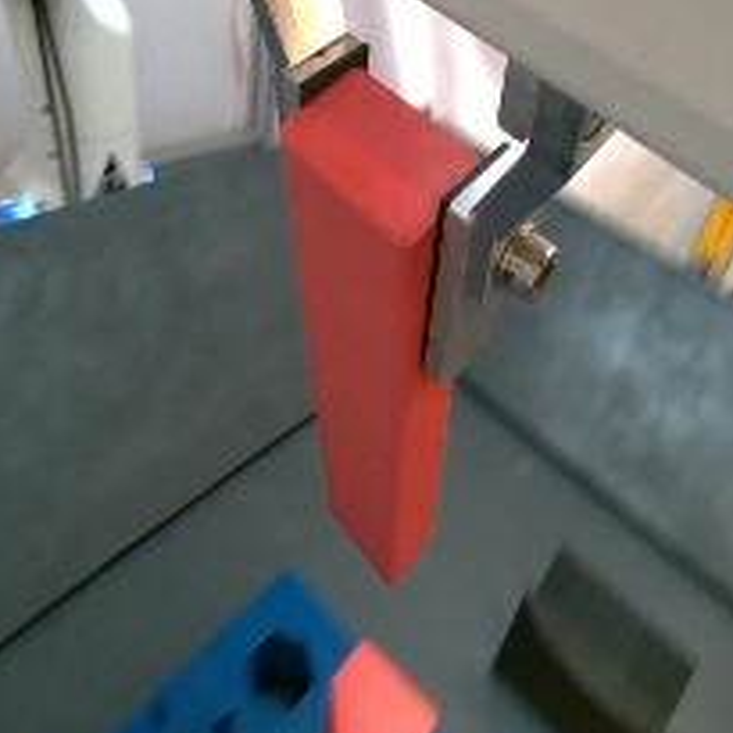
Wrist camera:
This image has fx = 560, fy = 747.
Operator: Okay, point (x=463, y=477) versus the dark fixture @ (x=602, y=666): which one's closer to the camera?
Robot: the dark fixture @ (x=602, y=666)
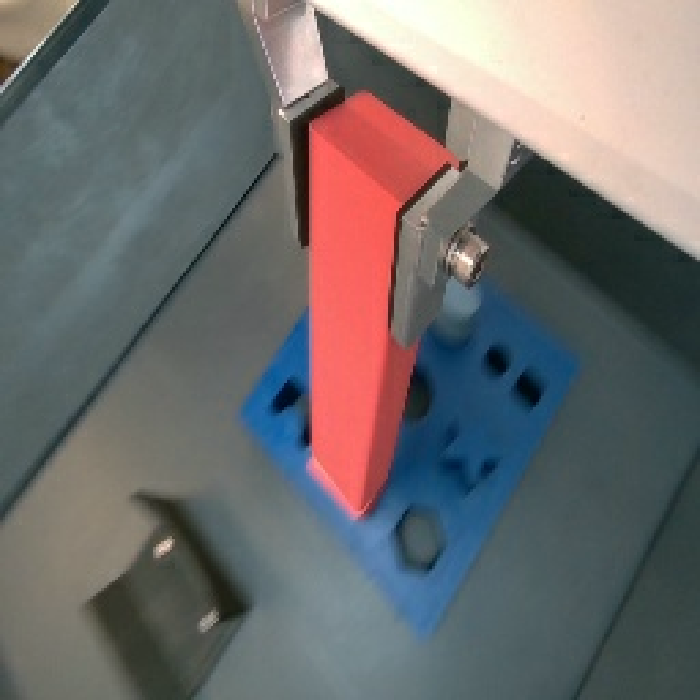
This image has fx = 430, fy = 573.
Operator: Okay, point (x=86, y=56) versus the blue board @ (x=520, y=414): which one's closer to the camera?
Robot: the blue board @ (x=520, y=414)
